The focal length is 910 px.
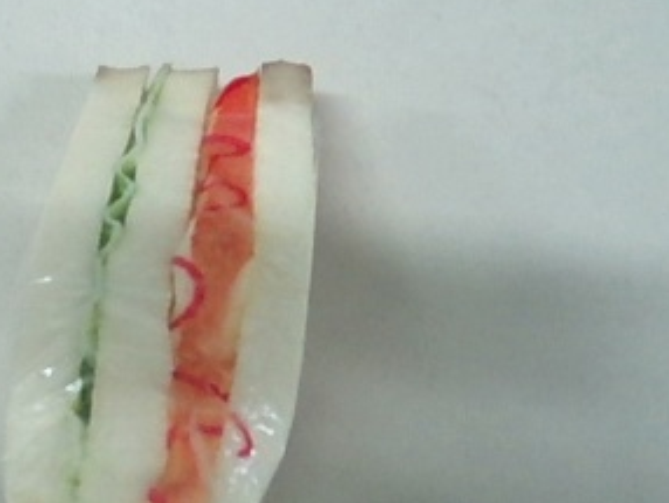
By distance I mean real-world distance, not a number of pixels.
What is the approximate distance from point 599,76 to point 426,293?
0.212 feet

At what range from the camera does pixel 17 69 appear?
0.214 metres

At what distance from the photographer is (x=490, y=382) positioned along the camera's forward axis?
23.8 cm

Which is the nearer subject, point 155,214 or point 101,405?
point 101,405

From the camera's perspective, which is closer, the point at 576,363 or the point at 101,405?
the point at 101,405

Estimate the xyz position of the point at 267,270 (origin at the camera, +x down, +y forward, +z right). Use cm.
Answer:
(0.3, 14.7, -1.1)

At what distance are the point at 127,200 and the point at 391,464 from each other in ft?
0.393

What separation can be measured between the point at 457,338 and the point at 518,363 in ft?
0.056

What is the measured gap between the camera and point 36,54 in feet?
0.700

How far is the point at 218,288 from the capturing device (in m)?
0.144

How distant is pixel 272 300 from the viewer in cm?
14.4

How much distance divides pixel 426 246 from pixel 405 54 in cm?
4.6

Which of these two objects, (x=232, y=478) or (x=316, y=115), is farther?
(x=316, y=115)

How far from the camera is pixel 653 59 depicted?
0.225 metres

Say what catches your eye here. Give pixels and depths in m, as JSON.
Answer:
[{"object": "sandwich", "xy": [157, 389], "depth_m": 0.132}]

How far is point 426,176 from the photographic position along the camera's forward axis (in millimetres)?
225

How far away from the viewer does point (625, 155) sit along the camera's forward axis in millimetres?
229

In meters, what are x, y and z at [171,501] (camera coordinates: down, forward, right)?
(0.035, 0.124, -0.023)
